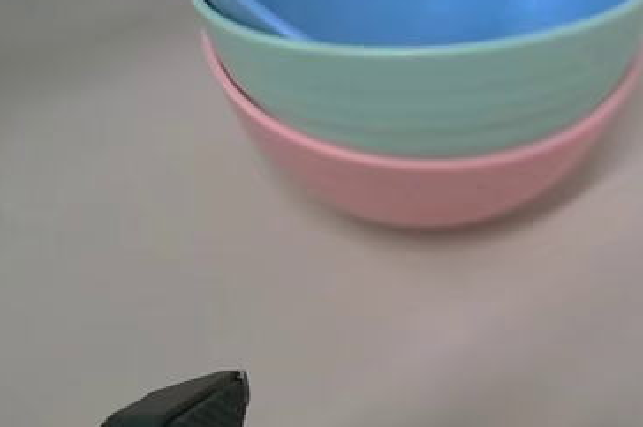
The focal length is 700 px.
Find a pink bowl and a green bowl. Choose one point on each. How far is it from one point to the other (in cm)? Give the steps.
Pink bowl: at (421, 173), depth ≈ 19.5 cm
Green bowl: at (456, 83), depth ≈ 17.7 cm
Difference in the image plane ≈ 2.1 cm
Depth difference = 19.5 - 17.7 = 1.8 cm
Distance = √(difference in the image plane² + depth difference²) = √(2.1² + 1.8²) = 2.8 cm
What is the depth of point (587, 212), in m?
0.252
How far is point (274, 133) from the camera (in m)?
0.202
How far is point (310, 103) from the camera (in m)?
0.188
